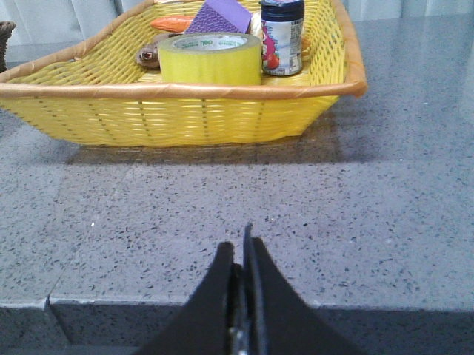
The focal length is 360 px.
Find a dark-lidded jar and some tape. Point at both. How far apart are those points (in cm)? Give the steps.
Dark-lidded jar: pixel (281, 35), depth ≈ 40.5 cm
Tape: pixel (211, 58), depth ≈ 35.2 cm
Difference across the image ≈ 8.5 cm
Depth difference = 40.5 - 35.2 = 5.3 cm
Straight-line distance = √(difference across the image² + depth difference²) = √(8.5² + 5.3²) = 10.0 cm
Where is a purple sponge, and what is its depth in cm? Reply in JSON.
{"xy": [218, 15], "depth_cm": 43.7}
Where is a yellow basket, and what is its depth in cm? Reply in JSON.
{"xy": [186, 111], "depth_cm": 26.9}
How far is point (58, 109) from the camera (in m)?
0.28
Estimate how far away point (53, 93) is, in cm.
26.7
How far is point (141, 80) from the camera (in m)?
0.46
